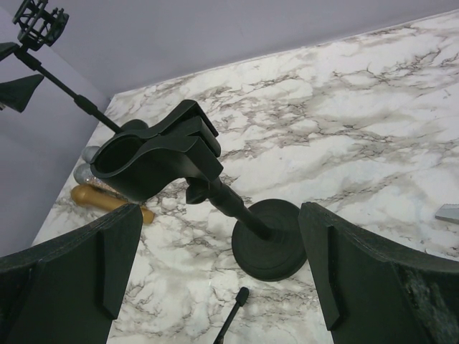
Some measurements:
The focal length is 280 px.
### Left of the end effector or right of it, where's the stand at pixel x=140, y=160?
left

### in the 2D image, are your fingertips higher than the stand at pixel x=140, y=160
no

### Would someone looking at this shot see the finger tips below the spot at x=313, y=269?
no

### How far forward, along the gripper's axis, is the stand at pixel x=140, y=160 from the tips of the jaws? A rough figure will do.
2 in

